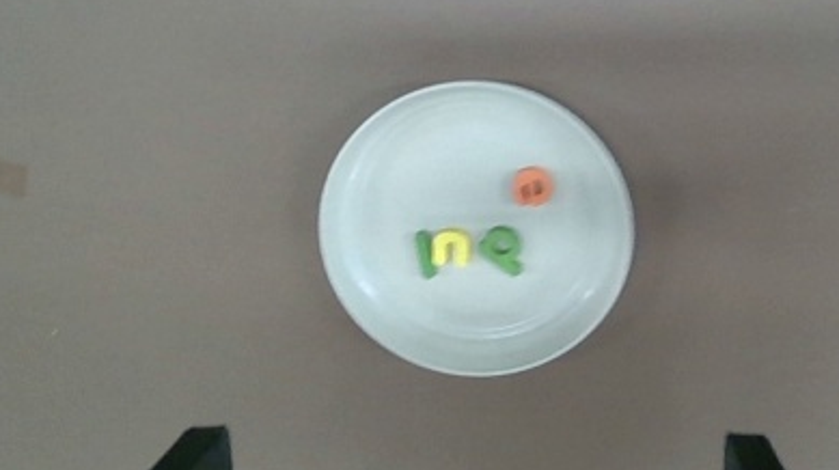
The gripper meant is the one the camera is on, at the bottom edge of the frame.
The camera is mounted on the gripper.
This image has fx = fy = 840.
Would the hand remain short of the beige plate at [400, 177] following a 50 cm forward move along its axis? no
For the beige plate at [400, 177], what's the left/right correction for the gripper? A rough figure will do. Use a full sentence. The off-center distance of the beige plate at [400, 177] from the gripper centerline is 8 cm left.
